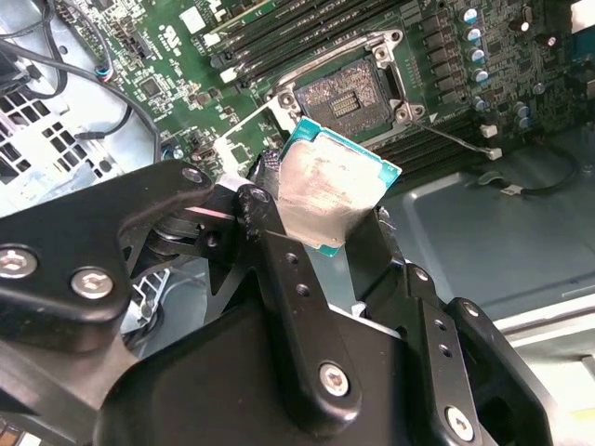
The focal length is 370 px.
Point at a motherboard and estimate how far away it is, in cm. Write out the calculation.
Pixel: (236, 70)
Endpoints: (125, 91), (575, 91)
Size in pixels = 575 − 125 = 450 px
Actual size ≈ 32.2 cm
Depth = focal length × actual size ÷ size in pixels = 370 × 32.2 ÷ 450 = 26.5 cm
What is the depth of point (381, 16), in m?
0.234
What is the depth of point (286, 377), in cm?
6.3
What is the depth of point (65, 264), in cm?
6.1
